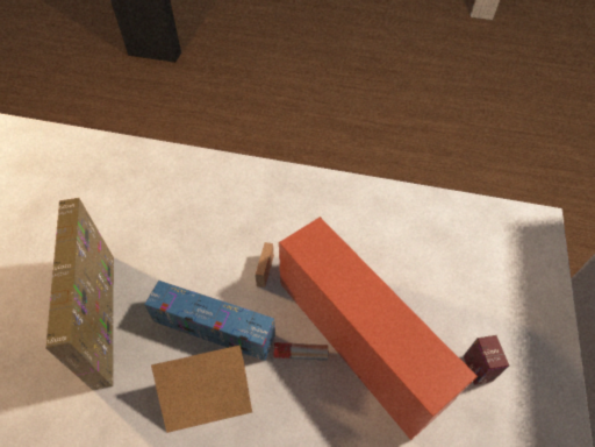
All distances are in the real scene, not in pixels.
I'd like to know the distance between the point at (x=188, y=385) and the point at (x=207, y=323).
7.1 centimetres

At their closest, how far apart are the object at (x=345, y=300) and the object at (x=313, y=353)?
0.6 centimetres

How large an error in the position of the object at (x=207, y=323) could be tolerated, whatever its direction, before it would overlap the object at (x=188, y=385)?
1.2 centimetres

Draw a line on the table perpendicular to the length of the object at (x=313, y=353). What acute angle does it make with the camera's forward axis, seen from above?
3 degrees

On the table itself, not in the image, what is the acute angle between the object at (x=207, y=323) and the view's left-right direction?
19 degrees

